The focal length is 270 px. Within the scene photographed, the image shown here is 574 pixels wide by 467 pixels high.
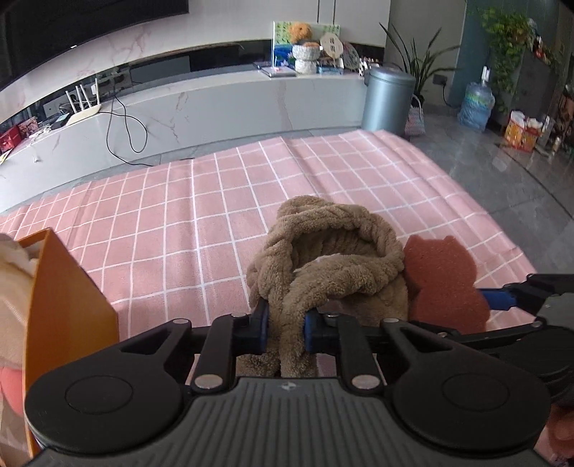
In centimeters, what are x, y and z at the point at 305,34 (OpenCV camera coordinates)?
(9.1, -104.1, 106.4)

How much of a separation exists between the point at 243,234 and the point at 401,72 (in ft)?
4.34

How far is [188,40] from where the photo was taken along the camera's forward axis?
1004 mm

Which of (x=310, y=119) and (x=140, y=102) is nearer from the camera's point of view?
(x=140, y=102)

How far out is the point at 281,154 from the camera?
388mm

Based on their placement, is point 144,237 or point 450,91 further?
point 450,91

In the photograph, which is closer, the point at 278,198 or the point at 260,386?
the point at 260,386

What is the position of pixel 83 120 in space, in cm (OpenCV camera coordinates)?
(-95.0, -55.3, 88.5)

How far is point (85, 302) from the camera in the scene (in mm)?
152

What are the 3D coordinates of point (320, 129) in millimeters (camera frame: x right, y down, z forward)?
(180, -590, 1347)

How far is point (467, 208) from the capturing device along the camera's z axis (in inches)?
12.61

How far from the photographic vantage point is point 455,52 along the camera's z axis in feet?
4.50

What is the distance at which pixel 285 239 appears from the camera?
0.495 ft

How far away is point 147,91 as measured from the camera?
3.482ft

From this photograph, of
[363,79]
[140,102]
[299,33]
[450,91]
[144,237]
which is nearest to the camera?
[144,237]

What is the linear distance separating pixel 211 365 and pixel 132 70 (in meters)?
1.52

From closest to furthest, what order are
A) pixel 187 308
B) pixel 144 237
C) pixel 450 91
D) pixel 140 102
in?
pixel 187 308, pixel 144 237, pixel 140 102, pixel 450 91

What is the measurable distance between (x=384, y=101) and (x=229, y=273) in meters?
1.25

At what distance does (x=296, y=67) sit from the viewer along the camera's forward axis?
1202 millimetres

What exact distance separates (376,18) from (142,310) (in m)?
1.80

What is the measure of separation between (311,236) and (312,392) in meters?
0.11

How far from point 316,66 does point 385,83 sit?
377mm

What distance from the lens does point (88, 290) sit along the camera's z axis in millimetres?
163
